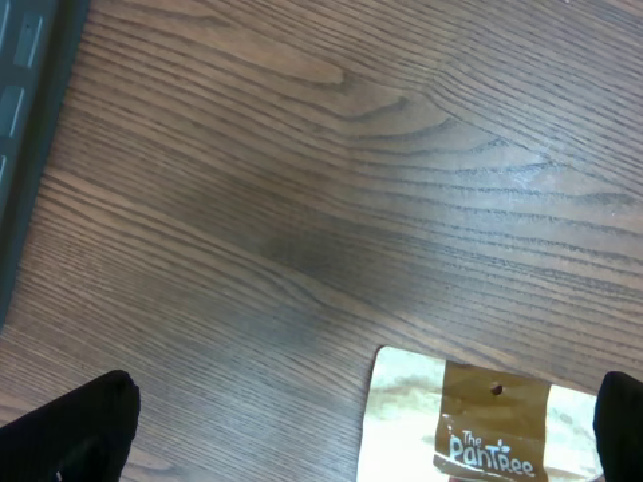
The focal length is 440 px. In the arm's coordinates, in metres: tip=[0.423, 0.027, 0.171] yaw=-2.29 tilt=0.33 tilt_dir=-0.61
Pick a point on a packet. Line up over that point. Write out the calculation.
Packet: at (468, 422)
Going straight down, the gripper lands at: (369, 260)
Gap right in the picture ~ 0.066 m
Gap up in the picture ~ -0.106 m
Picture right, in the arm's axes = (cos(yaw), sin(yaw)) = (cos(-2.29), sin(-2.29)) = (-0.659, -0.752)
Picture up, in the arm's axes = (-sin(yaw), cos(yaw)) = (0.752, -0.659)
Move = gap right * picture right + gap up * picture up = 0.066 * (-0.659, -0.752) + (-0.106) * (0.752, -0.659) = (-0.123, 0.020) m
New position = tip + move = (0.423, 0.027) + (-0.123, 0.020) = (0.300, 0.047) m
Distance to move = sqrt((-0.123)**2 + 0.020**2) = 0.125 m
Lined up before moving (within 0.02 m)? 0.125 >= 0.02, so no
